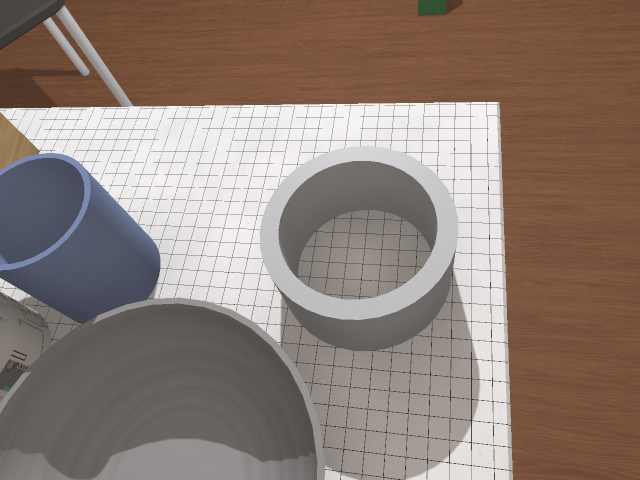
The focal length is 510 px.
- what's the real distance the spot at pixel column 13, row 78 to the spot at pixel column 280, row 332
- 195.7 cm
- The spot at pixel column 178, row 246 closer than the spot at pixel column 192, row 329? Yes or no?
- No
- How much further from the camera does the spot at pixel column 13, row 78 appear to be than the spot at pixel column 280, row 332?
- 152.5 cm
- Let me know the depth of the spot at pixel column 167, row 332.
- 25.6 cm
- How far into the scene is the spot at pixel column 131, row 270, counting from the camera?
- 27.7 cm
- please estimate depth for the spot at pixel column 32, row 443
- 24.0 cm
